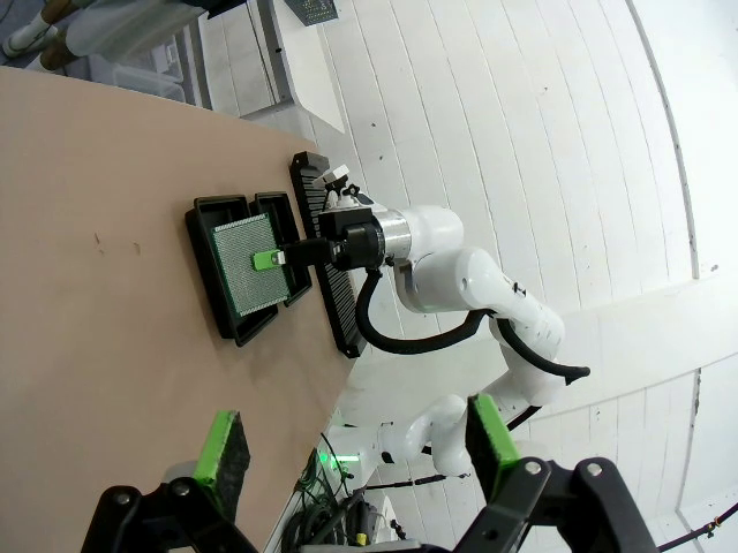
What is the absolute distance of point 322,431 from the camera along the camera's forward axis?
0.739m

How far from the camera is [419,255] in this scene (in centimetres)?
61.4

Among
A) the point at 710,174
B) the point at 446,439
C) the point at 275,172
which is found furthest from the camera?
the point at 710,174

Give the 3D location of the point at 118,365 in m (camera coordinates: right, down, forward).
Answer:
(-0.224, 0.075, 0.323)

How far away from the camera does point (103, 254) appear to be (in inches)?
13.06

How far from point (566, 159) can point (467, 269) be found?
170.5cm

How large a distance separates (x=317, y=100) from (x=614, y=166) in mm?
1540

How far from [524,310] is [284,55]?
37.64 inches

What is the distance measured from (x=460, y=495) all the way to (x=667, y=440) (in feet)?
4.601

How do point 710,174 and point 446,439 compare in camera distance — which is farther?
point 710,174

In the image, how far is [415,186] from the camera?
203.6 cm

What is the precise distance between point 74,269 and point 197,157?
10.87 inches

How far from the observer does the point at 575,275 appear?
198.9 centimetres

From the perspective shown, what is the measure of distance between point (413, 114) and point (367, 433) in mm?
1548

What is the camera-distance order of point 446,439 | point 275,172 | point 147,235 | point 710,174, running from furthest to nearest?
point 710,174 > point 446,439 > point 275,172 > point 147,235

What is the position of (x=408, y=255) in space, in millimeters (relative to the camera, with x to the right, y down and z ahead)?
(59, -40, 605)

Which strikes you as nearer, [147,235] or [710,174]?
[147,235]

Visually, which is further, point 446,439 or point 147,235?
point 446,439

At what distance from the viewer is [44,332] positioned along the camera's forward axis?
0.824 feet

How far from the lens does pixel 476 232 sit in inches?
80.06

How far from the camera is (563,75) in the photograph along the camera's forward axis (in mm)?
1787

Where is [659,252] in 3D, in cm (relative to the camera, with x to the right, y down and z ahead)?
(157.3, -16.0, 187.4)

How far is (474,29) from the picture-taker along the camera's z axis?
71.37 inches
